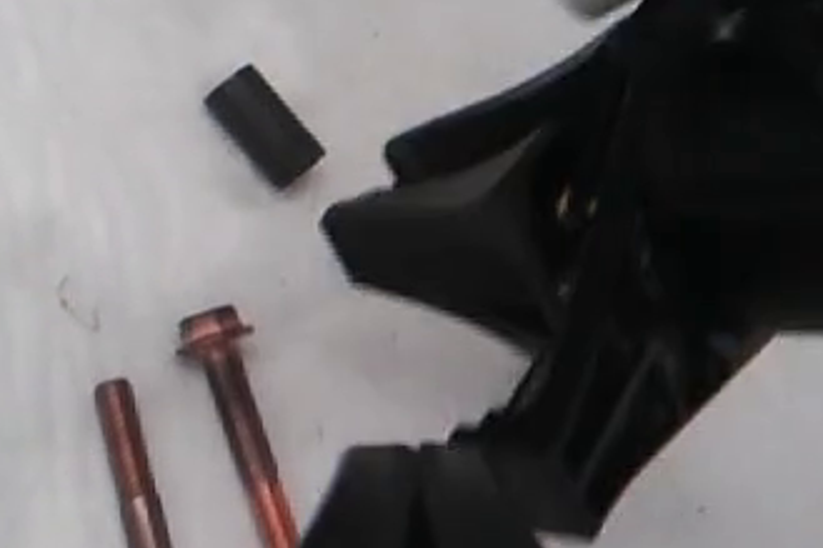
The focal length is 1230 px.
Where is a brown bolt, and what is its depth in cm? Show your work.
Location: (208, 339)
Opposite edges: (209, 312), (261, 539)
Apparent span = √((261 − 209)² + (539 − 312)²) = 233 px
Actual span ≈ 5.9 cm
Depth = focal length × actual span / apparent span = 1230 × 5.9 / 233 = 31.1 cm
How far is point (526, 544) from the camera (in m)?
0.095
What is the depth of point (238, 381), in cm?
31.8
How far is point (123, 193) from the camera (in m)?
0.328
